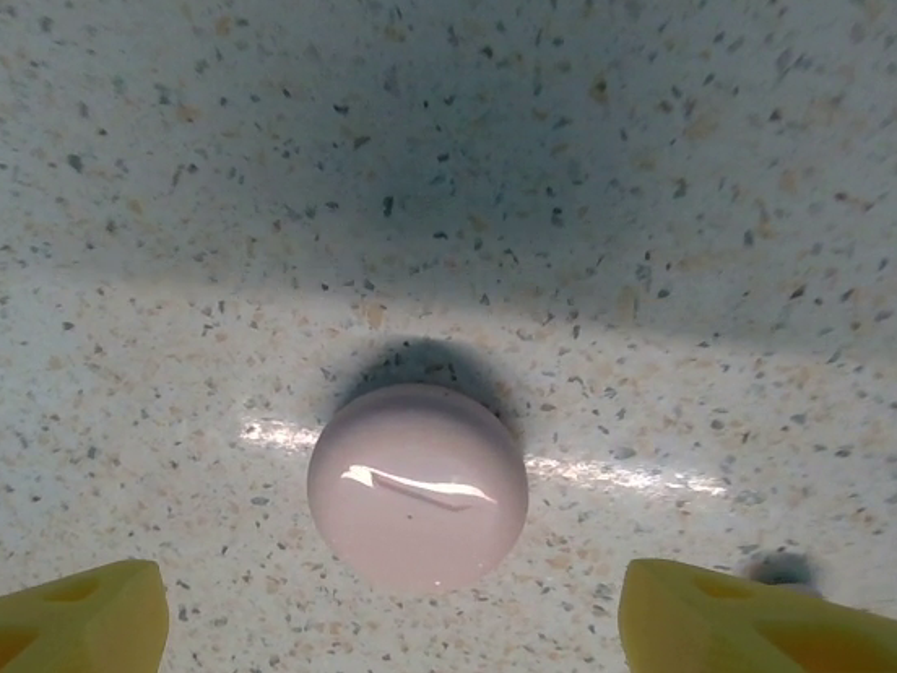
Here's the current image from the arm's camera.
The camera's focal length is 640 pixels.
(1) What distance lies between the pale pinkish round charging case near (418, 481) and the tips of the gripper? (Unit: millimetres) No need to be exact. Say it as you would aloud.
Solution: Forty-four millimetres.
